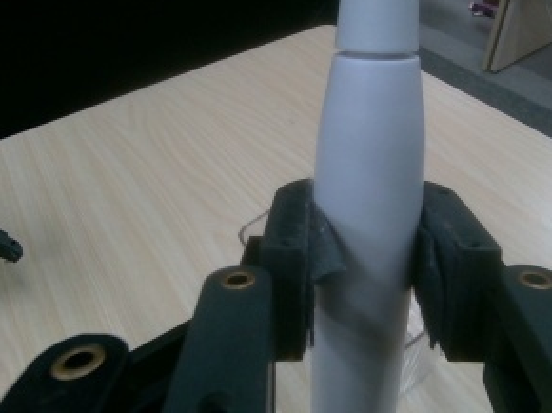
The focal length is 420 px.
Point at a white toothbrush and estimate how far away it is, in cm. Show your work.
Location: (368, 193)
Endpoints: (314, 183), (423, 185)
Apparent size = sqrt((423 - 314)^2 + (185 - 183)^2) = 109 px
Actual size: about 2.3 cm
Depth = focal length * actual size / apparent size = 420 * 2.3 / 109 = 8.9 cm
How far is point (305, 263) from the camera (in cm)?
7.4
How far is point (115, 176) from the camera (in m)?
0.426
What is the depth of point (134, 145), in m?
0.460
